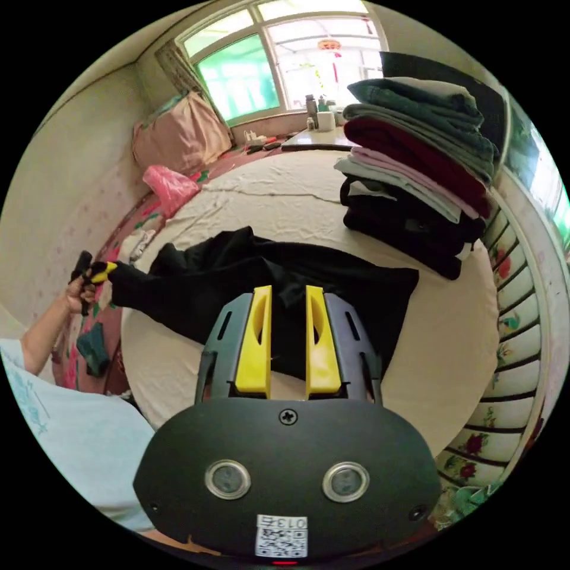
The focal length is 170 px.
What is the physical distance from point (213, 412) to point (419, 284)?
377 millimetres

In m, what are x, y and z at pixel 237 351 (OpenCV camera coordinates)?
(-0.023, 0.028, 0.072)

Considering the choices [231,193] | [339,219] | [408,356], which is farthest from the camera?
[231,193]

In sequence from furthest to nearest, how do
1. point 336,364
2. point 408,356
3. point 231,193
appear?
point 231,193 > point 408,356 > point 336,364

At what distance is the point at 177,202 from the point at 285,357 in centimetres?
94.0

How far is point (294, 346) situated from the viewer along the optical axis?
0.258 meters

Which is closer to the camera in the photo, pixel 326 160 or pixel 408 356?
pixel 408 356

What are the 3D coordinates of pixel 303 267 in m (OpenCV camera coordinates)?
(0.034, -0.047, 0.327)

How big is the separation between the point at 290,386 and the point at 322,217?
38.8 cm

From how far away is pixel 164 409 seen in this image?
0.803 feet

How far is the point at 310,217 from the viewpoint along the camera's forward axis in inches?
16.01

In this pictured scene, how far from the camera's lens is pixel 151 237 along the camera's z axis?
633 mm

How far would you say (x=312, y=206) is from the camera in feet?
1.398

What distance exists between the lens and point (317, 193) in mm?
454

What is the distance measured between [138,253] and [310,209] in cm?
74.7

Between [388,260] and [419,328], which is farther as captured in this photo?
[388,260]

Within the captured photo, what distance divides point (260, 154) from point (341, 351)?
130.0cm

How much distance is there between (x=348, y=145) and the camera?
0.584 meters

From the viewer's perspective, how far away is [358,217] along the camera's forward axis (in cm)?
32.8

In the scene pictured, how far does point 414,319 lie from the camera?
24.9 centimetres

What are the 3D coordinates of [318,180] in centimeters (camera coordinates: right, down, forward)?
(10.9, -37.8, 49.1)

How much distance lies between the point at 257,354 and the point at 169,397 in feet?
1.166

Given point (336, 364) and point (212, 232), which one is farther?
point (212, 232)
